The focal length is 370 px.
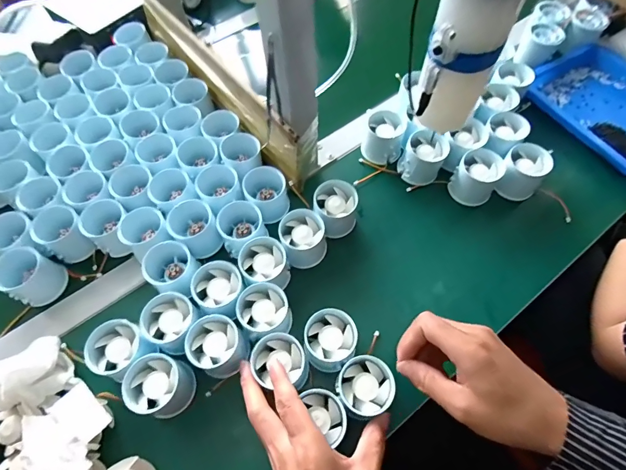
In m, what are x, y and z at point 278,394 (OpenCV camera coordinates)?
(-0.030, 0.138, 0.321)

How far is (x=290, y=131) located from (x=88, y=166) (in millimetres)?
278

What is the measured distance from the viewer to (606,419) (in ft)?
0.947

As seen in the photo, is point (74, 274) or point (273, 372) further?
point (74, 274)

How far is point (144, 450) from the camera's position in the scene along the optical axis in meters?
0.366

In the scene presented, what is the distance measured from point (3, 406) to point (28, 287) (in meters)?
0.126

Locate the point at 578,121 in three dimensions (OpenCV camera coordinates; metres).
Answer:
(0.388, -0.165, 0.542)

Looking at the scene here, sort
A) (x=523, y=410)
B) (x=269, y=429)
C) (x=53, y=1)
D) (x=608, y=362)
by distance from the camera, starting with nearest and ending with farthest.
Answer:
(x=523, y=410) → (x=269, y=429) → (x=608, y=362) → (x=53, y=1)

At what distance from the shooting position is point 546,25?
59.8 cm

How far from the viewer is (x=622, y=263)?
1.475 feet

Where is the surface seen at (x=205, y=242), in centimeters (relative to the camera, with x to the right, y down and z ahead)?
(-12.7, 0.9, 44.0)

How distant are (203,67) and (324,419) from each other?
1.522 ft

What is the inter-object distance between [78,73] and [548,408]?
0.720 meters

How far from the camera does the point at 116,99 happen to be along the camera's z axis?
547mm

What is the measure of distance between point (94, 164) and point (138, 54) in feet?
0.711

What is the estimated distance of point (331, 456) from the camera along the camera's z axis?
0.955 feet

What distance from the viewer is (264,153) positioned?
0.493 metres

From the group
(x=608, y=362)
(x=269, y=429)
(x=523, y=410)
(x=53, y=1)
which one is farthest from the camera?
(x=53, y=1)

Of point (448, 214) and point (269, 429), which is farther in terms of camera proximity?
point (448, 214)

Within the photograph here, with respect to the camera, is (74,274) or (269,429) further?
(74,274)

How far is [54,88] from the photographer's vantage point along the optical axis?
554 millimetres

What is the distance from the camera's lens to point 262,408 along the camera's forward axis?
32.6 cm
